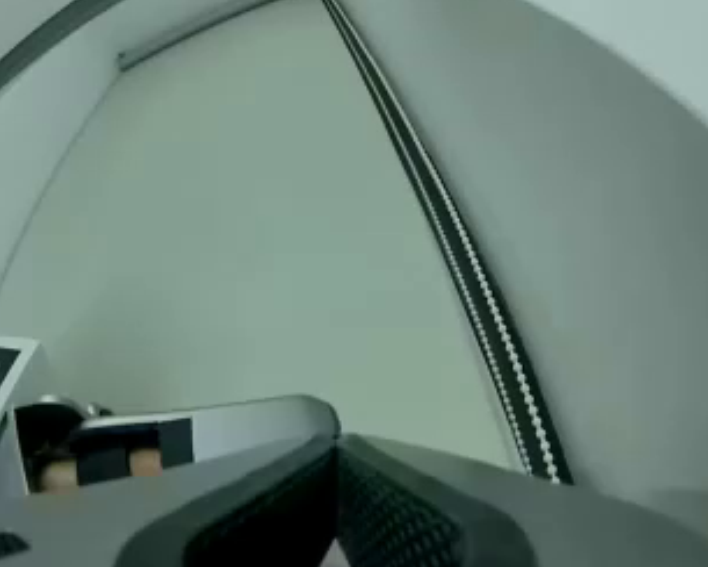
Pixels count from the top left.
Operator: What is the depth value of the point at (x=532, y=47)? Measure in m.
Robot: Around 0.127 m.
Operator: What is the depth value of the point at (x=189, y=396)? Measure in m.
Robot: Around 0.303 m.
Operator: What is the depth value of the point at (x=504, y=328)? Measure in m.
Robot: Around 0.279 m.
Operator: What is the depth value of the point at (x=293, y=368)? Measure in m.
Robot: Around 0.297 m.
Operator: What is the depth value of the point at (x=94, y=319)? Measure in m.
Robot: Around 0.382 m.
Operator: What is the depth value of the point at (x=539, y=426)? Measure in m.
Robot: Around 0.237 m.
